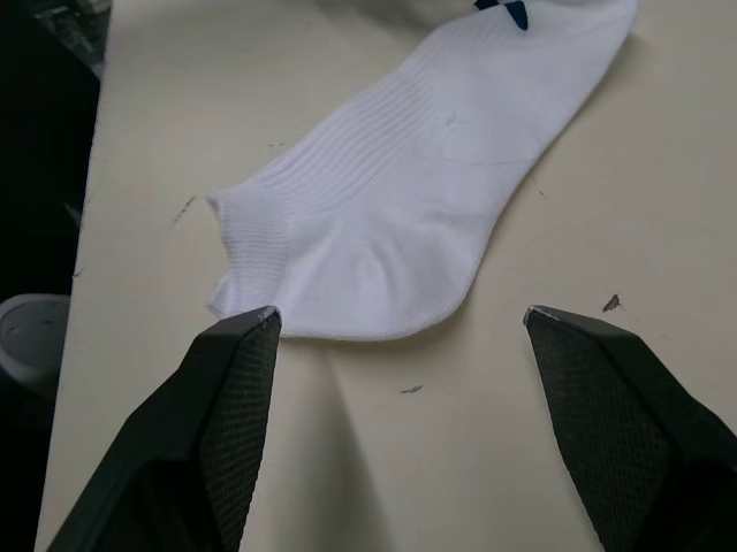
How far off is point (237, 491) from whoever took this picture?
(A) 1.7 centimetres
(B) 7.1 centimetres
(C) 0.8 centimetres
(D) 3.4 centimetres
B

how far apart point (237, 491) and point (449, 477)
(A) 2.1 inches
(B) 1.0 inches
A

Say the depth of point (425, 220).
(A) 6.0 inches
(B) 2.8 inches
A

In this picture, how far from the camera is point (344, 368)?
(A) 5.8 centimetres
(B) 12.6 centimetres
B

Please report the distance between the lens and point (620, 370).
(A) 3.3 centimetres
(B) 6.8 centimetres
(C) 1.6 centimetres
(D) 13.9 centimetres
B

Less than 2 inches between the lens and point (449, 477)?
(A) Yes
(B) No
B

